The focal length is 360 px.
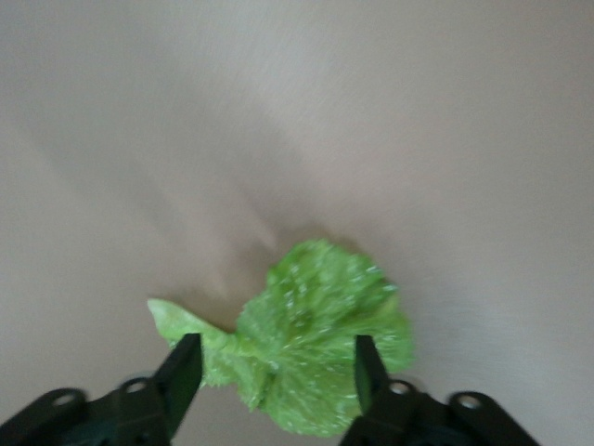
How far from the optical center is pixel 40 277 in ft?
0.797

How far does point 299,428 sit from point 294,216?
0.142 meters

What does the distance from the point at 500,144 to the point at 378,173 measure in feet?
0.238

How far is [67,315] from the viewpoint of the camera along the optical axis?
24.6 centimetres

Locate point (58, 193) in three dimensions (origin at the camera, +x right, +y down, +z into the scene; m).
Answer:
(-0.157, -0.022, 0.232)

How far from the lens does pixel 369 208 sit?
22.0cm

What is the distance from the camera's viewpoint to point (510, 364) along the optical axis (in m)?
0.231

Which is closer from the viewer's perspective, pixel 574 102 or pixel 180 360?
pixel 180 360

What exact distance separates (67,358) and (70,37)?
212mm

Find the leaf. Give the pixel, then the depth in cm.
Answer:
(319, 340), 22.8 cm

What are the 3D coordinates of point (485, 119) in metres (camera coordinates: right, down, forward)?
(0.108, -0.062, 0.207)

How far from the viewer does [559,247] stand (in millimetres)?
216

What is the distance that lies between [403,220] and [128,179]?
0.174 meters

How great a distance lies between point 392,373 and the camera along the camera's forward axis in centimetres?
23.1

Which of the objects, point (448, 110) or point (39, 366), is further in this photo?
point (39, 366)

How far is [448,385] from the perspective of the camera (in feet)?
0.775

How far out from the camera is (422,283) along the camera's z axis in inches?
8.89
